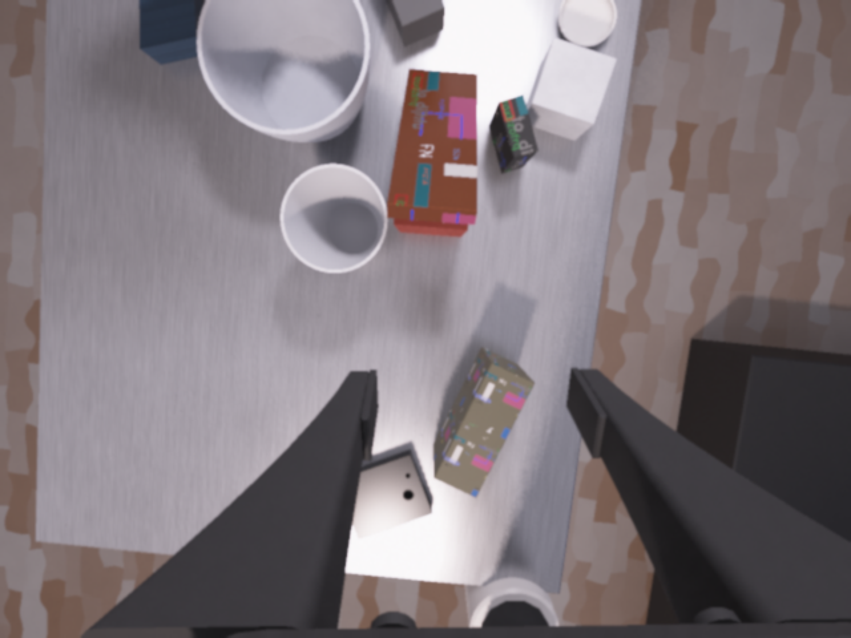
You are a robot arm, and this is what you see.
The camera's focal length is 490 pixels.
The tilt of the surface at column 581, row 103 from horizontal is 0°.
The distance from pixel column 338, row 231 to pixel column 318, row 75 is 14 cm.
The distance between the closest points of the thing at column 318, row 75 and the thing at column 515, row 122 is 10 cm.
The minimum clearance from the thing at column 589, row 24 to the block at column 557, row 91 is 2 cm.
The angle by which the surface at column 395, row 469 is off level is 0°.
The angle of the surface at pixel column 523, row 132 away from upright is 90°.
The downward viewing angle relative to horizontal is 84°.
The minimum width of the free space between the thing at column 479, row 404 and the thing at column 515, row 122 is 17 cm.
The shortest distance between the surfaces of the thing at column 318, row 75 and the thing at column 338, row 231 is 3 cm.
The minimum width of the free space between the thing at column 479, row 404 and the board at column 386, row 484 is 2 cm.
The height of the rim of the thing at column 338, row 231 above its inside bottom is 9 cm.
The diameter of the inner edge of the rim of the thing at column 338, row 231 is 8 cm.
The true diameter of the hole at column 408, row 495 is 1 cm.
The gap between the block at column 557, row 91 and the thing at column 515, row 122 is 1 cm.
